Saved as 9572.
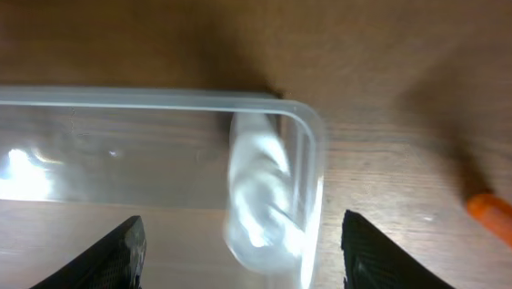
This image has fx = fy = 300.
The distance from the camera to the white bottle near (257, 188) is 14 cm.
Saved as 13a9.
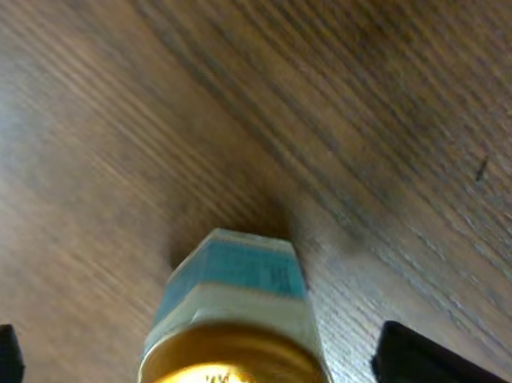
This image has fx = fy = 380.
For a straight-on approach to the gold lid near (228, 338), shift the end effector 1 cm to the right and 2 cm up.
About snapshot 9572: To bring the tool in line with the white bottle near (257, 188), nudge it right.
